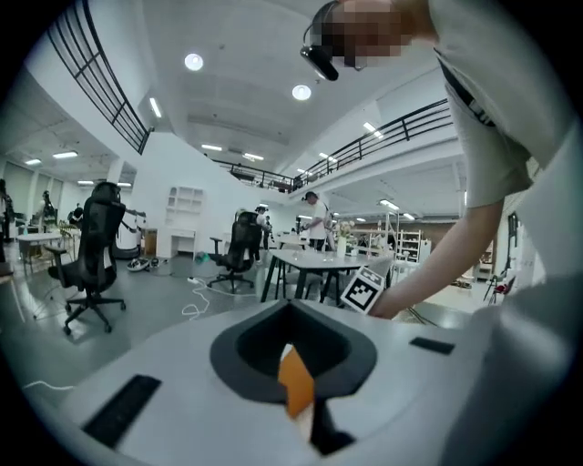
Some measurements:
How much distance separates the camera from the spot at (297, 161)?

765.4 cm.

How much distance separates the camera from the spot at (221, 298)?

153.6 cm.

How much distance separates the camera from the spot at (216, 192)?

359.4 cm.

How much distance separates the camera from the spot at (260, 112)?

462.9 cm.

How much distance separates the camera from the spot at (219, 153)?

722.3 cm.

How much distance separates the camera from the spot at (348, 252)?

138.4 cm.

